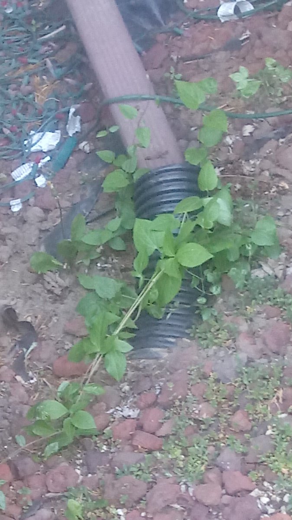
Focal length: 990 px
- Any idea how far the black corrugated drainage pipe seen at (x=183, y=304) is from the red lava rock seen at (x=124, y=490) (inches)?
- About 13.8 inches apart.
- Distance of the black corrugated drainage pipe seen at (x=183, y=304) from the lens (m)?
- It's 1.665 metres away.
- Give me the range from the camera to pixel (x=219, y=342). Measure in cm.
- The depth is 161.2 centimetres.
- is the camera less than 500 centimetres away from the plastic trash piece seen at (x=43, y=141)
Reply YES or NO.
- YES
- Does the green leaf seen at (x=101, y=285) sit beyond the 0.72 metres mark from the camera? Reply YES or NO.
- YES
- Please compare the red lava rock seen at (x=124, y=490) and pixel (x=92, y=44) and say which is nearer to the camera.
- Pretty sure it's the red lava rock seen at (x=124, y=490).
